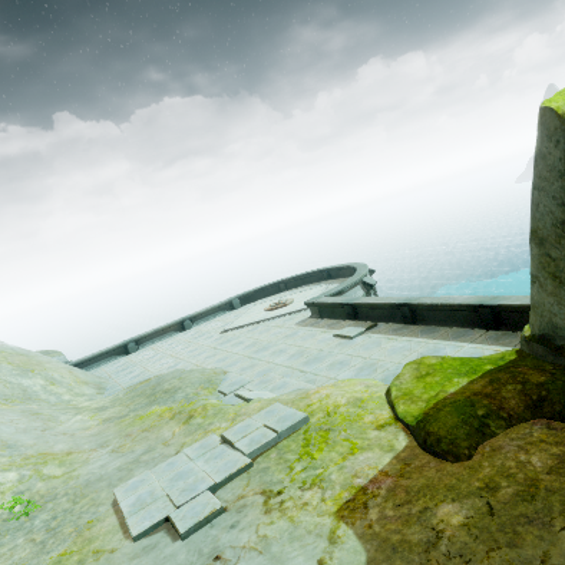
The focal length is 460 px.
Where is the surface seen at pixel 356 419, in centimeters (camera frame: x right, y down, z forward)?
(167, 290, 1047)

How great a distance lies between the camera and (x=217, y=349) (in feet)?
79.8

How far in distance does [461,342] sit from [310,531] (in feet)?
27.4

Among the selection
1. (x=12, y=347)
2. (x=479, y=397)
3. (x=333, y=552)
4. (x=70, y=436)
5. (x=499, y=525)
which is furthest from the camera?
(x=12, y=347)

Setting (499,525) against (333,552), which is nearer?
(499,525)

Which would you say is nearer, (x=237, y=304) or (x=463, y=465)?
(x=463, y=465)

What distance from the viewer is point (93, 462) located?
13.7 m

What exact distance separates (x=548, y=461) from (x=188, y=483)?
6803 millimetres

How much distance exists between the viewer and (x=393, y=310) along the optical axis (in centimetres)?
1809

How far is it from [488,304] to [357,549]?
9.13 m

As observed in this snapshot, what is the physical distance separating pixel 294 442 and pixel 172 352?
18.0 metres

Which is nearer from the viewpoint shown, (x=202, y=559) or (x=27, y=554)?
(x=202, y=559)

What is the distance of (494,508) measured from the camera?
21.6 feet

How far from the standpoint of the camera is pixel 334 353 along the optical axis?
56.6 feet

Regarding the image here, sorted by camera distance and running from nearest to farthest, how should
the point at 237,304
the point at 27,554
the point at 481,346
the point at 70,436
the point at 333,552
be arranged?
the point at 333,552
the point at 27,554
the point at 481,346
the point at 70,436
the point at 237,304

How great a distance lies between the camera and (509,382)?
8.99 m

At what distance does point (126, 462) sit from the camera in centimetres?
1290

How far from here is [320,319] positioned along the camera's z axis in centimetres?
2299

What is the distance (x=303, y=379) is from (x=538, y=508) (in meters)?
9.94

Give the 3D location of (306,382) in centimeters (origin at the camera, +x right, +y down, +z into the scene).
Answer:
(85, 310, 1551)

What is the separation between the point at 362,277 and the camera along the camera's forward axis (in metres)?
25.8

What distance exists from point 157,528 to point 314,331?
1247 cm

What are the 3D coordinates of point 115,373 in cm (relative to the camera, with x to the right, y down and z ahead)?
(-889, 466, 2704)
